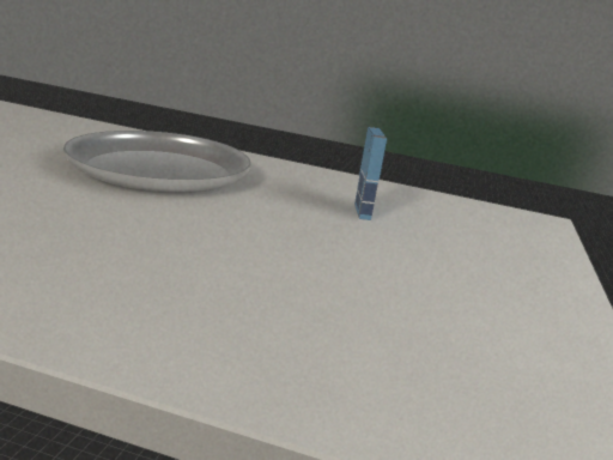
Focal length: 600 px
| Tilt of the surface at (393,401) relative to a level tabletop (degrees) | 0 degrees |
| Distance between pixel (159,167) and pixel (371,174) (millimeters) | 237 mm |
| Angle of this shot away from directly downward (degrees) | 70 degrees |
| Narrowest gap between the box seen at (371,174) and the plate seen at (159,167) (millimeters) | 117 mm |
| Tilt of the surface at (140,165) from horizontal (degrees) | 0 degrees |
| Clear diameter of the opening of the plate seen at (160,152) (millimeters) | 190 mm |
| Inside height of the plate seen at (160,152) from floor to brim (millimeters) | 19 mm |
